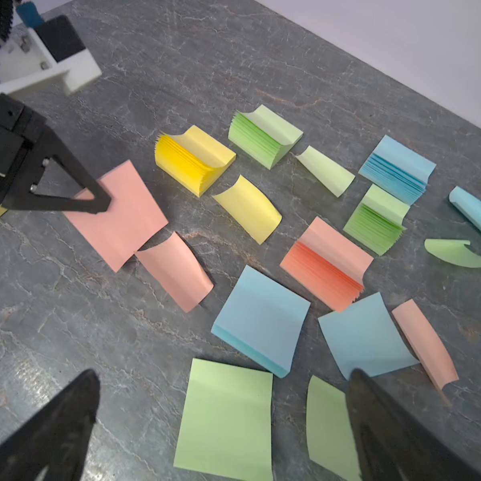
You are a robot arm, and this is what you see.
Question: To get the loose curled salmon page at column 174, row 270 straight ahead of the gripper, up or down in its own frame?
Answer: Down

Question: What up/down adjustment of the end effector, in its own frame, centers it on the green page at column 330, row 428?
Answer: 169 millimetres down

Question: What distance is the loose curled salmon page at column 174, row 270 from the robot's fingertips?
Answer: 213 millimetres

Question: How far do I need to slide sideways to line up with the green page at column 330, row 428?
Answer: 99 millimetres to the right

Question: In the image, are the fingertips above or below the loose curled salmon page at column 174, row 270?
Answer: Below

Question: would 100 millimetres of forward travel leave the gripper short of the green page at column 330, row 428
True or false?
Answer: False

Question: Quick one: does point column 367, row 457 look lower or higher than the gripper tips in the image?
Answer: Lower

